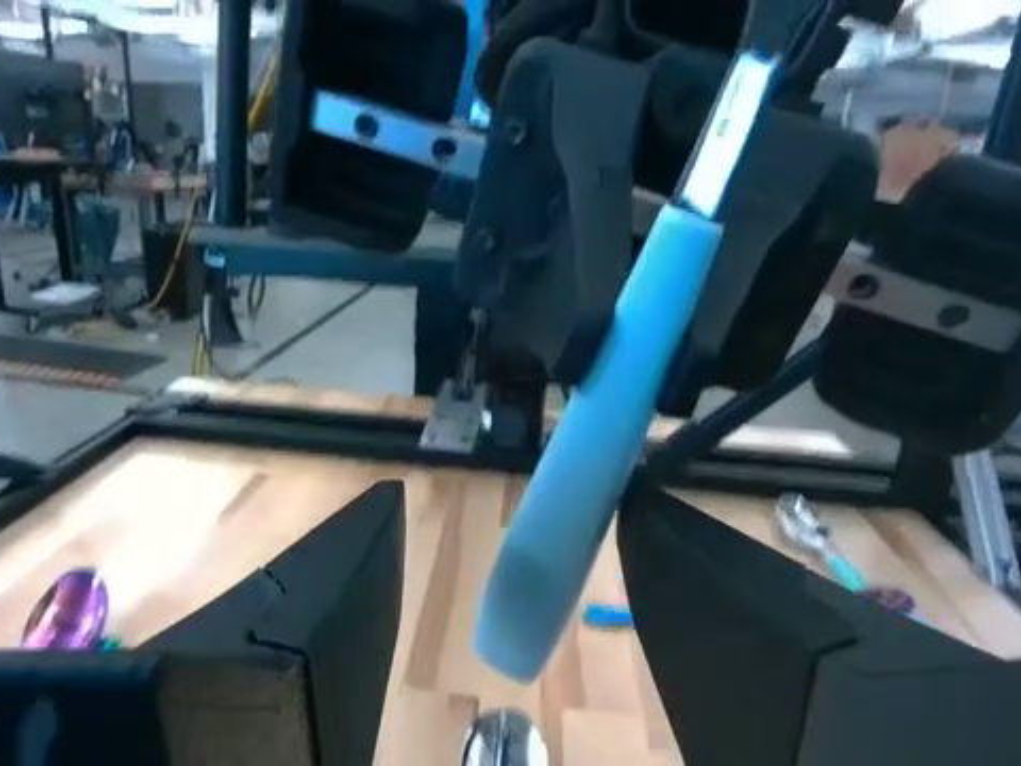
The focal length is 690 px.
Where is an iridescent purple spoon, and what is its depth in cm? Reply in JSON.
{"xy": [69, 615], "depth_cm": 38.6}
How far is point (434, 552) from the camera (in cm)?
50.8
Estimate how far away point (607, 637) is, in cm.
42.6
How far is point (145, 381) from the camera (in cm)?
330.1
